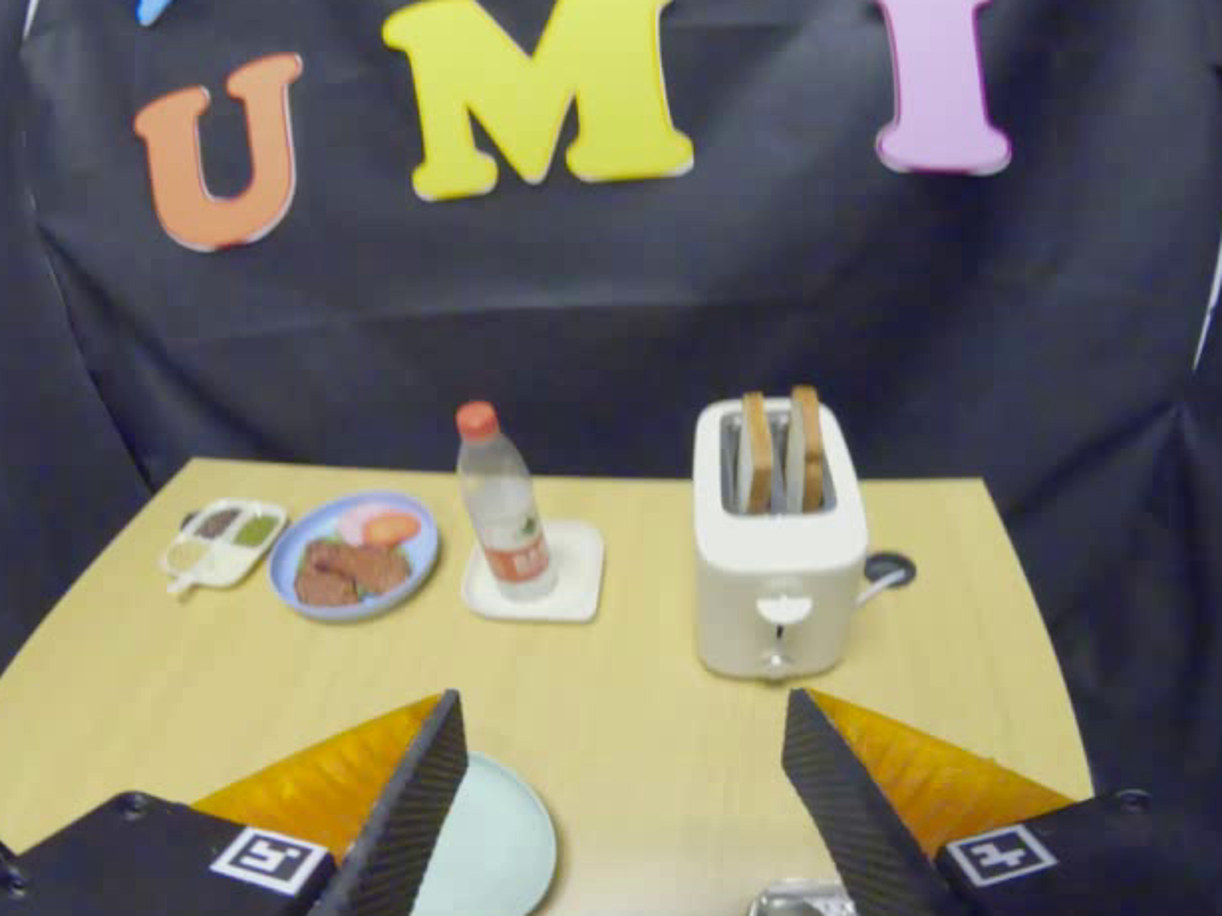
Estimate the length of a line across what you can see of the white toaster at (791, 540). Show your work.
Physical size ≈ 11.6 cm
Edge pixels: (696, 540), (867, 540)
Size in the image = 867 - 696 = 171 px
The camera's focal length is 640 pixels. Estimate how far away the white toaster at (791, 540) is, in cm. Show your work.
Depth = focal length * physical size / size in the image = 640 * 11.6 / 171 = 43.4 cm
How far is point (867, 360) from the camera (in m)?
0.756
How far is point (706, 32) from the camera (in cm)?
56.1
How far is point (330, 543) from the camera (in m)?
0.653
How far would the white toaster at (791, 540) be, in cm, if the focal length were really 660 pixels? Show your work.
Depth = focal length * physical size / size in the image = 660 * 11.6 / 171 = 44.8 cm
